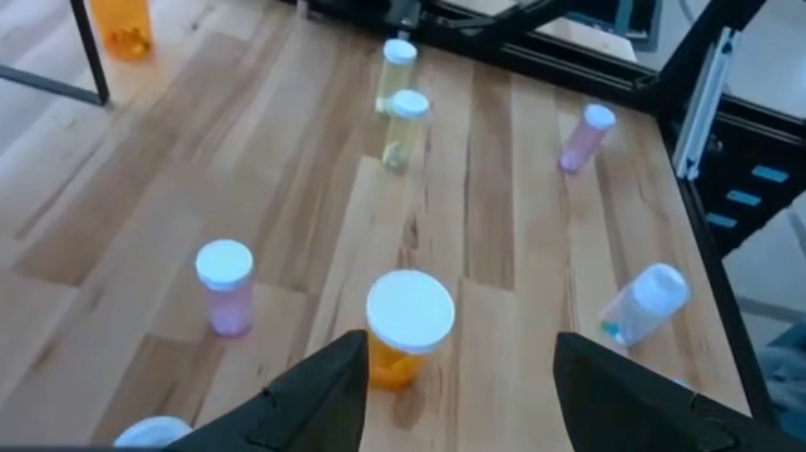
**The pink bottle at pixel (x=226, y=284) is the target. Which way does the white cap at pixel (x=408, y=324) have to move in the image to reach it, right or left?**
left

**If the camera-carrying gripper advances 8 centimeters, do the fingertips stop short of the point even with the white cap at pixel (x=408, y=324)?**
yes

